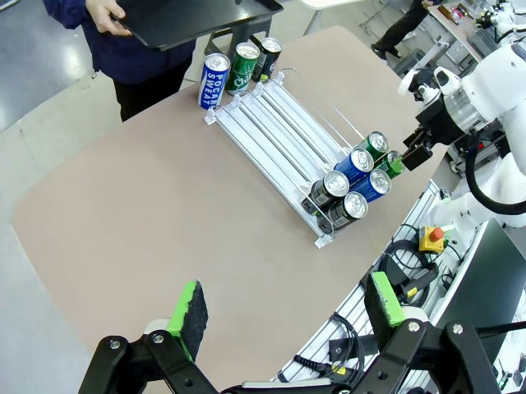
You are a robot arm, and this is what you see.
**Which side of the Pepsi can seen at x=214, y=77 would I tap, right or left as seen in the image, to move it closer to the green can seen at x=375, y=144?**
Left.

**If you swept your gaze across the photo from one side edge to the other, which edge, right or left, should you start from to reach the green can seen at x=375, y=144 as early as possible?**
Right.

